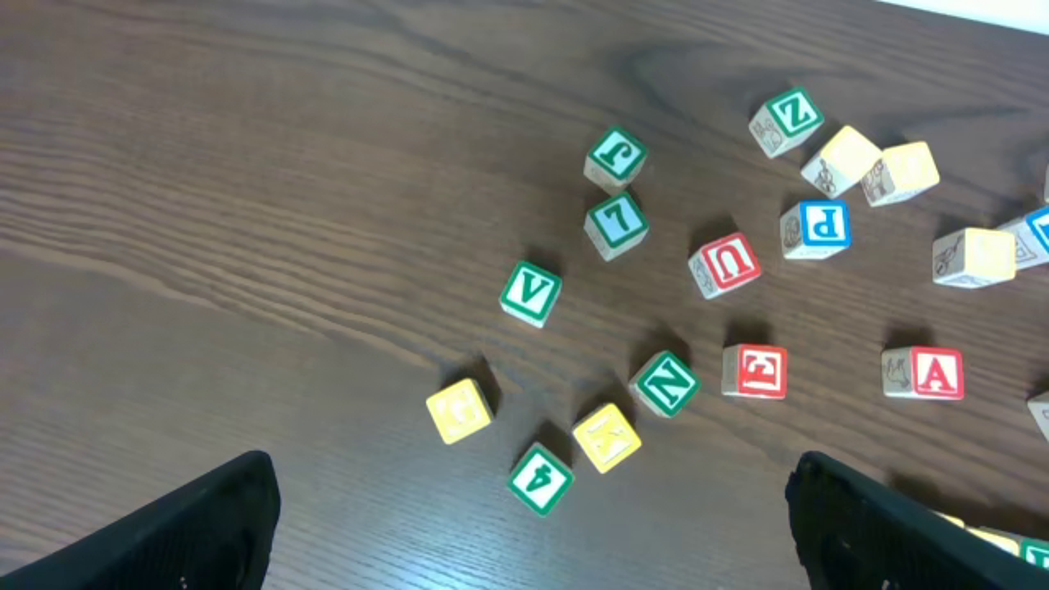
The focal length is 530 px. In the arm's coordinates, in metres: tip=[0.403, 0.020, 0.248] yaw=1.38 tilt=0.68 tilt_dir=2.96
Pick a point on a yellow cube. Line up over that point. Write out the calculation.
Yellow cube: pixel (607, 436)
Going straight down, the gripper lands at: (527, 434)
Offset right in the picture ≈ 0.047 m
Offset up in the picture ≈ 0.000 m
Picture right, in the arm's axes = (cos(yaw), sin(yaw)) = (cos(1.38), sin(1.38)) = (0.190, 0.982)
Picture up, in the arm's axes = (-sin(yaw), cos(yaw)) = (-0.982, 0.190)
Move = offset right × picture right + offset up × picture up = 0.047 × (0.190, 0.982) + 0.000 × (-0.982, 0.190) = (0.009, 0.046) m
Target = tip + move = (0.403, 0.020) + (0.009, 0.046) = (0.412, 0.066) m
Length of the move = √(0.009² + 0.046²) = 0.047 m
Already lined up (within 0.02 m)? 0.047 ≥ 0.02, so no
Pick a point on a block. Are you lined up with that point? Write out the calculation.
Block: pixel (789, 117)
Going straight down, the gripper lands at: (527, 434)
Offset right in the picture ≈ 0.171 m
Offset up in the picture ≈ 0.205 m
Picture right, in the arm's axes = (cos(yaw), sin(yaw)) = (cos(1.38), sin(1.38)) = (0.190, 0.982)
Picture up, in the arm's axes = (-sin(yaw), cos(yaw)) = (-0.982, 0.190)
Move = offset right × picture right + offset up × picture up = 0.171 × (0.190, 0.982) + 0.205 × (-0.982, 0.190) = (-0.169, 0.207) m
Target = tip + move = (0.403, 0.020) + (-0.169, 0.207) = (0.234, 0.227) m
Length of the move = √((-0.169)² + 0.207²) = 0.267 m
Lined up (within 0.02 m)? 0.267 ≥ 0.02, so no
